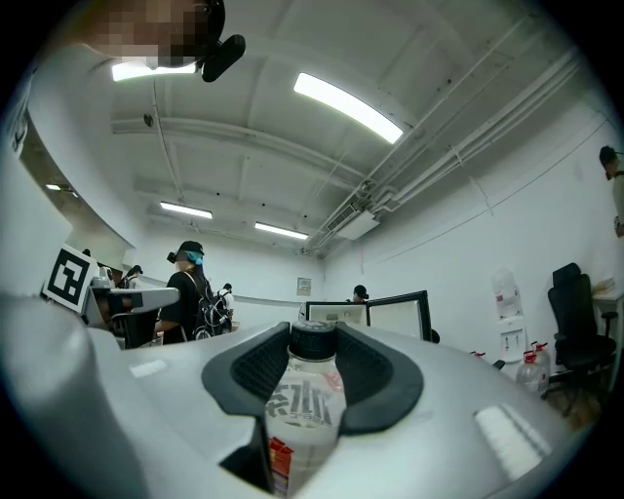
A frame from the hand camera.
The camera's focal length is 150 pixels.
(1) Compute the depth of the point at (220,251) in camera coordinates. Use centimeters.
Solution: 394.8 centimeters.
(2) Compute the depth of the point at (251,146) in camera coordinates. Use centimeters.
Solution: 203.0 centimeters.
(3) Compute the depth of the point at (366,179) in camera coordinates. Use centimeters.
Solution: 203.7 centimeters.
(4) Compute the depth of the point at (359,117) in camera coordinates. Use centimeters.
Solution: 118.2 centimeters.
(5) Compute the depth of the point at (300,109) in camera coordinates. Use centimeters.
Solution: 166.7 centimeters.
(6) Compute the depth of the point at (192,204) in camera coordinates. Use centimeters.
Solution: 307.3 centimeters.
